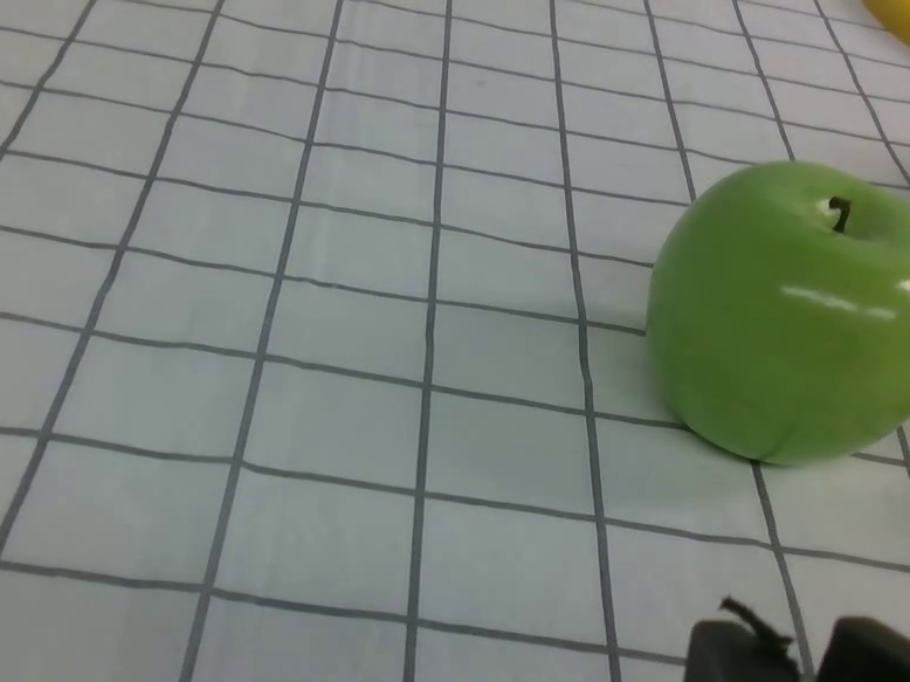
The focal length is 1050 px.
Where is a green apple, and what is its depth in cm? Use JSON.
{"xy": [804, 314], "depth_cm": 26.1}
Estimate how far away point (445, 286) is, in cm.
33.8
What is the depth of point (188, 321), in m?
0.307
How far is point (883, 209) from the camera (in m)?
0.278
